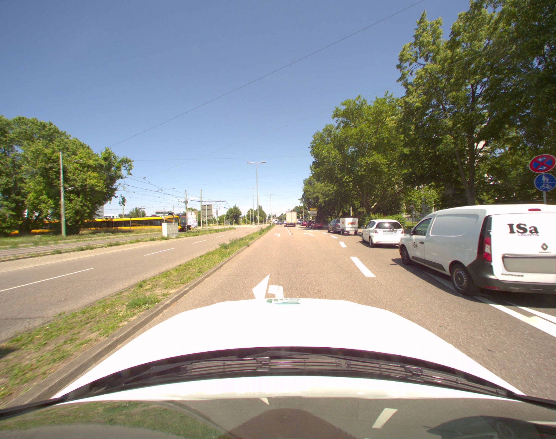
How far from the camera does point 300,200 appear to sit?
2702 inches

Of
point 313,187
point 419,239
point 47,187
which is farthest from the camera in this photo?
point 313,187

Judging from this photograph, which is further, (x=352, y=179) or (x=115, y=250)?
(x=352, y=179)

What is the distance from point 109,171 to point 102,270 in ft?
113

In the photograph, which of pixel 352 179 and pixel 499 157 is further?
pixel 352 179

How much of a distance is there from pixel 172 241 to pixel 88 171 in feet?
68.1

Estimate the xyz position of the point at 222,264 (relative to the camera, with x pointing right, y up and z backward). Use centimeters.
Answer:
(-190, -153, -725)

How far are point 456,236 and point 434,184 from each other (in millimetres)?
16017

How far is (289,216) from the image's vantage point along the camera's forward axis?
2014 inches

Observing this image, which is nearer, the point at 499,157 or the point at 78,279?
the point at 78,279

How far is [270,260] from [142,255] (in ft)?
24.7

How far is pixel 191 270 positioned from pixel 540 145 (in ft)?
62.4

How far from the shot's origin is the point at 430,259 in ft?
17.2

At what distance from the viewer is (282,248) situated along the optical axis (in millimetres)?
11248

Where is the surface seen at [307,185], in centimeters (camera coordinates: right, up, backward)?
(950, 1104, -6806)

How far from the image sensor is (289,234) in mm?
23157

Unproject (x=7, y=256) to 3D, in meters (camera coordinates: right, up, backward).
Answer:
(-15.08, -2.06, -11.96)

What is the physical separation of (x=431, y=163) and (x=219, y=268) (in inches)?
748

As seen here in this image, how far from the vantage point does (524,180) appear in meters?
29.9

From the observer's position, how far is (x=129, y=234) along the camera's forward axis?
1321 inches

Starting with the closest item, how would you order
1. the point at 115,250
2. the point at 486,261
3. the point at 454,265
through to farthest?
the point at 486,261 < the point at 454,265 < the point at 115,250

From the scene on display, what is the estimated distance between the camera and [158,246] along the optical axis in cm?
1633

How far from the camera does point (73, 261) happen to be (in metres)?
10.2
